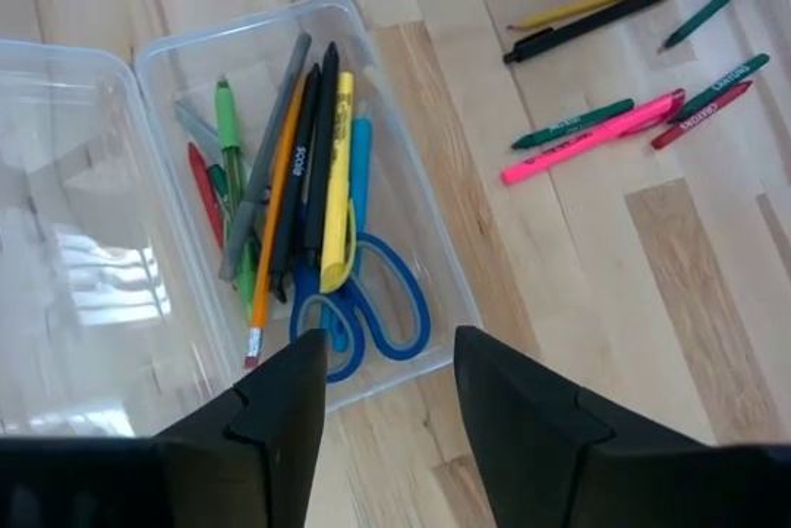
The black pen @ (280, 258) lies to the gripper's left.
Looking at the thin grey pen @ (240, 226) and the red crayon @ (736, 93), the one closer to the robot's fingers is the thin grey pen.
Centering the claw on the pink pen @ (651, 115) means moving it 7.2 in right and 1.8 in up.
